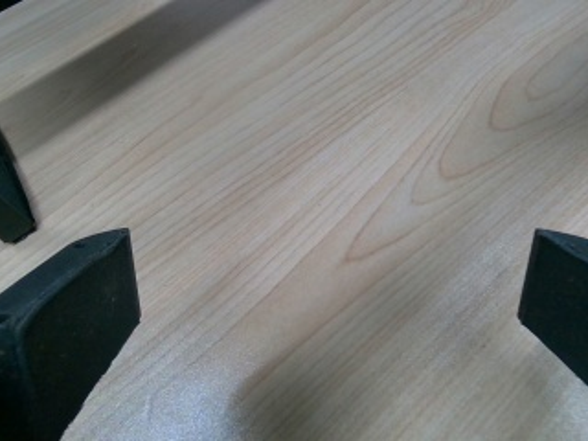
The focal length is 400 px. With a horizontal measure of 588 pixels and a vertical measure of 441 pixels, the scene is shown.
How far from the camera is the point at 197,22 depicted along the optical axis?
14.81 inches

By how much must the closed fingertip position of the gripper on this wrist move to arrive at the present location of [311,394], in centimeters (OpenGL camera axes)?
(0.0, -6.4, -4.9)

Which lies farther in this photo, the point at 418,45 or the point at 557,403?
the point at 418,45

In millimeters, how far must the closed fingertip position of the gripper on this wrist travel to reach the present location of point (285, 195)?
117

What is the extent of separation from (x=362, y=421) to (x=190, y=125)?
0.219 metres

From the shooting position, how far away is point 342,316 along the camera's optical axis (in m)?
0.180

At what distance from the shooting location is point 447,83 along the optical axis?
0.257 metres

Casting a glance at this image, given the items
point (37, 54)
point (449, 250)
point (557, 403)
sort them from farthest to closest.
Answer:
point (37, 54), point (449, 250), point (557, 403)

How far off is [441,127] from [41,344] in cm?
22.8

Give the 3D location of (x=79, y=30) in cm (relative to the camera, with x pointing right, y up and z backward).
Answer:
(-23.4, 20.8, -42.8)

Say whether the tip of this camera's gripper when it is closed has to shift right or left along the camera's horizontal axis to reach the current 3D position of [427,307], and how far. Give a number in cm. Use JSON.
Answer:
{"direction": "right", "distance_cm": 5.1}

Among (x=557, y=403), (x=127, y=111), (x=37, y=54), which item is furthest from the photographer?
(x=37, y=54)

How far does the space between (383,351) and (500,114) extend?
0.516 feet

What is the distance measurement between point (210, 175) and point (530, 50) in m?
0.222

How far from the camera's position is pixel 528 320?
0.328 feet

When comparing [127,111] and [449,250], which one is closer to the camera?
[449,250]

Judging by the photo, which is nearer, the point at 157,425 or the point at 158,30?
the point at 157,425

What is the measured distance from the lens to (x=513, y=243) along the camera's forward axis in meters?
0.185

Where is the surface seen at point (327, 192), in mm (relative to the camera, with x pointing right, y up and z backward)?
(19, 16, -223)

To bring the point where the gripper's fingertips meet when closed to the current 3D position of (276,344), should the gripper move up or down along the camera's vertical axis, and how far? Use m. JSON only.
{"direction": "down", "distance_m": 0.048}

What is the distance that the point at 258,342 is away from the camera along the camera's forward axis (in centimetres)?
18.1

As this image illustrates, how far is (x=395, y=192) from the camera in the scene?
0.215m

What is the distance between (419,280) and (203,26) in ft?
1.026

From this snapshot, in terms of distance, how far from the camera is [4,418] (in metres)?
0.059

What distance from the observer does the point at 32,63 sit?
1.321 feet

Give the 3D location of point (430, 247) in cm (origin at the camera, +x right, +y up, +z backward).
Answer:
(6.5, -1.3, -19.2)

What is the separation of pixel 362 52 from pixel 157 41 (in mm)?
201
